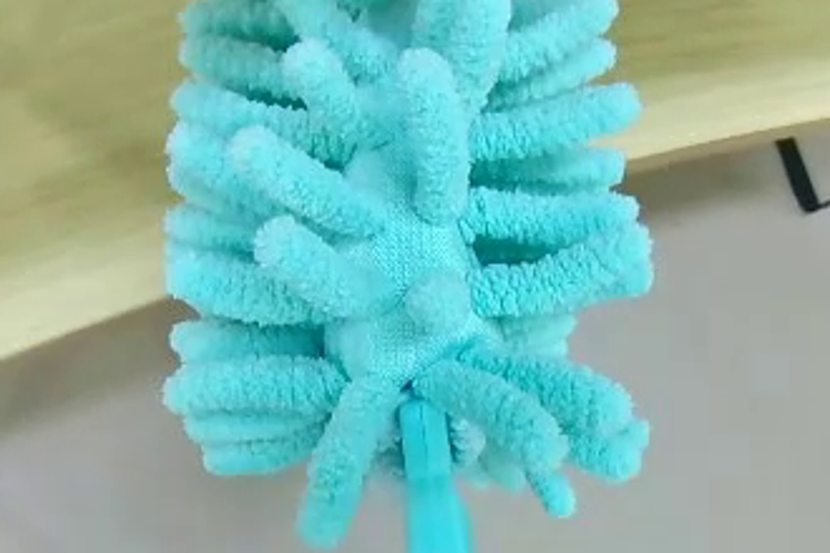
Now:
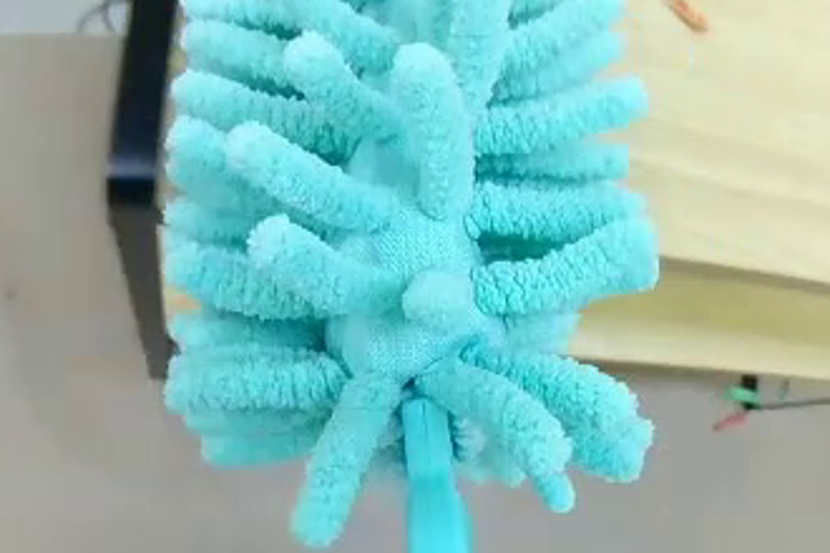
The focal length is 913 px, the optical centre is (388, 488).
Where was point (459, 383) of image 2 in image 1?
moved
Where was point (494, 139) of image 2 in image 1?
moved
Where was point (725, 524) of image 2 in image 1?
out of view
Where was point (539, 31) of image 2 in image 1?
moved
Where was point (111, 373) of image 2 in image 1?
out of view
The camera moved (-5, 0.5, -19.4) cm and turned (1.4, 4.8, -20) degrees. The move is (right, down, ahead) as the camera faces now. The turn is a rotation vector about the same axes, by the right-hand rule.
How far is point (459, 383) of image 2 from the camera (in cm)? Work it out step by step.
In image 1: it moved, so can't triangulate
Depth ≈ 14.1 cm
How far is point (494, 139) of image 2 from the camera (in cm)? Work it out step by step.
In image 1: it moved, so can't triangulate
Depth ≈ 14.4 cm
